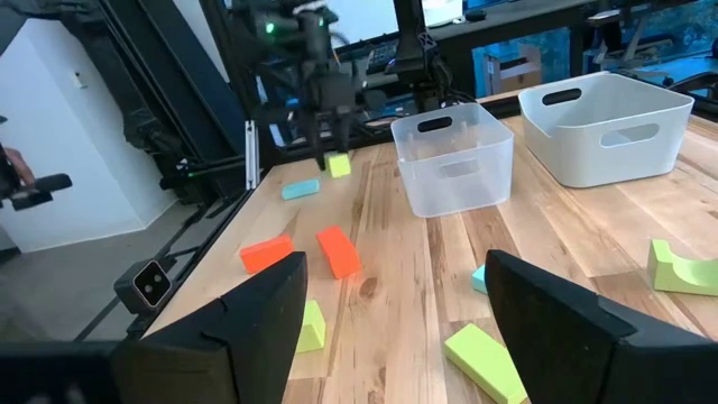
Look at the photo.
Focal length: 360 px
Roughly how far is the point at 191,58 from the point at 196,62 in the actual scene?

0.04m

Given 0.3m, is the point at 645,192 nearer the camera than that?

nope

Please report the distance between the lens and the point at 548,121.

0.58m

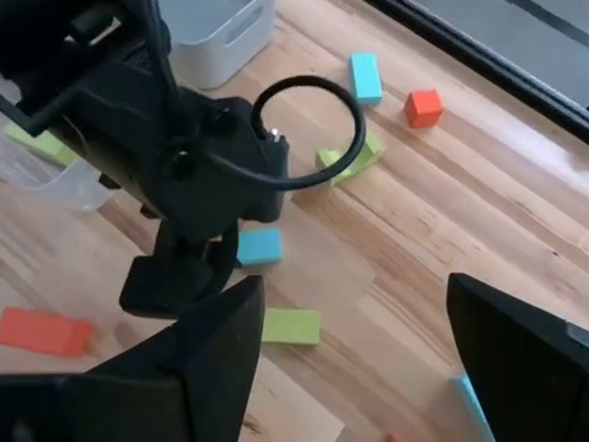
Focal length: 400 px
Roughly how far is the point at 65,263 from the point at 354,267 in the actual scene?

0.28m

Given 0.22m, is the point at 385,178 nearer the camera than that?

nope

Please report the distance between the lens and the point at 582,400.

0.06m

